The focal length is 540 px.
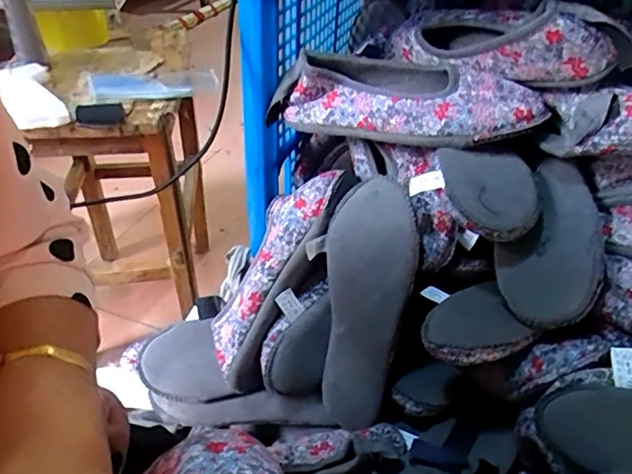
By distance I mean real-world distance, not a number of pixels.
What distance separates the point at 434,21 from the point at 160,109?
33.3 centimetres

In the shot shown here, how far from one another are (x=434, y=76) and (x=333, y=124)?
107 millimetres

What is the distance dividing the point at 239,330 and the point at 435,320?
0.200 metres

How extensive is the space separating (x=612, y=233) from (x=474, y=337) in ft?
0.502

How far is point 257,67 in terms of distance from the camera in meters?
0.525

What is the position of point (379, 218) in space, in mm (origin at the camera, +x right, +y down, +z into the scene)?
(61, -17, 512)

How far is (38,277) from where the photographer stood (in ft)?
0.979

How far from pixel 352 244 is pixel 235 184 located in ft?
3.050

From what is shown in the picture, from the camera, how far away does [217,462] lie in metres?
0.314

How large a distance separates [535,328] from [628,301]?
0.285ft

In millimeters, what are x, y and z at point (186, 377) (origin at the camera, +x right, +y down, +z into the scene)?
(-146, 159, 614)

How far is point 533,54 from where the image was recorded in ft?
1.438

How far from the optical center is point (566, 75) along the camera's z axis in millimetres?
440

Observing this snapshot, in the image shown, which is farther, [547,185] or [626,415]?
[547,185]

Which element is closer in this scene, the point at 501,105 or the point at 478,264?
the point at 501,105

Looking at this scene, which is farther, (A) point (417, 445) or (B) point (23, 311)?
(A) point (417, 445)

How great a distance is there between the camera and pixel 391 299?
522 mm

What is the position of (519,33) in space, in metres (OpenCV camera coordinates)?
(0.168, -0.168, 0.441)

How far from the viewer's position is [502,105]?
47.1 centimetres

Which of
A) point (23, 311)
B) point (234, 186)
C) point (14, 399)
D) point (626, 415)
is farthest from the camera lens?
point (234, 186)

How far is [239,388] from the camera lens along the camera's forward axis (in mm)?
570

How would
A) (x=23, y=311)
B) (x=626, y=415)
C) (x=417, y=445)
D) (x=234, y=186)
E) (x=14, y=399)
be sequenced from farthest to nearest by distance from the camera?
1. (x=234, y=186)
2. (x=417, y=445)
3. (x=626, y=415)
4. (x=23, y=311)
5. (x=14, y=399)

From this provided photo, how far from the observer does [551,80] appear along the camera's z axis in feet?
1.491
